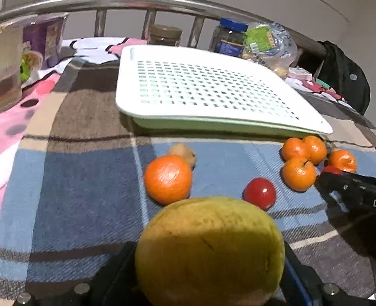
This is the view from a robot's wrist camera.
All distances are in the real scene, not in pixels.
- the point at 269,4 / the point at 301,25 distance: 38 cm
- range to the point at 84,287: 7 cm
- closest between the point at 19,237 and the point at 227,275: the point at 227,275
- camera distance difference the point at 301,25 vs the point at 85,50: 111 cm
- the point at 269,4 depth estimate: 140 cm
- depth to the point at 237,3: 139 cm
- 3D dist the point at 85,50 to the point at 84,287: 50 cm
